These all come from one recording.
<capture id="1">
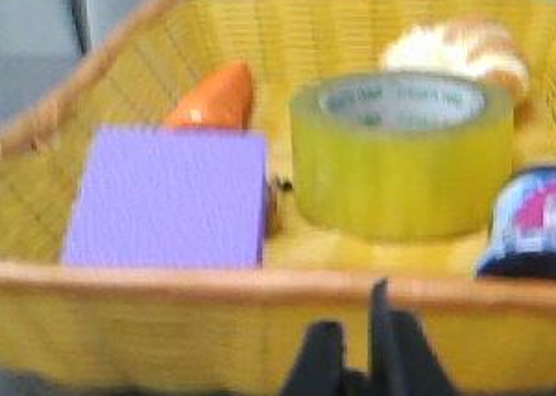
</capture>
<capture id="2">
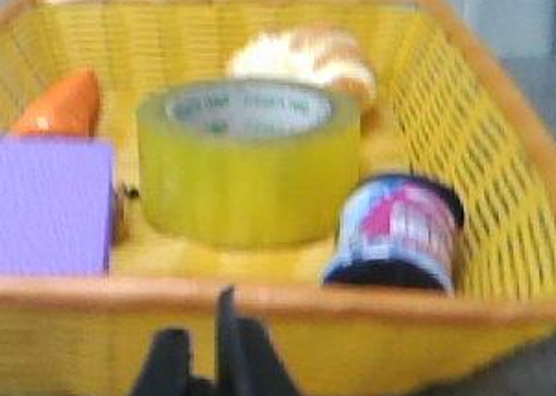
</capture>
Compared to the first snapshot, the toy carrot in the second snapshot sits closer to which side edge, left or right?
left
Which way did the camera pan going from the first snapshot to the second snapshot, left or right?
right
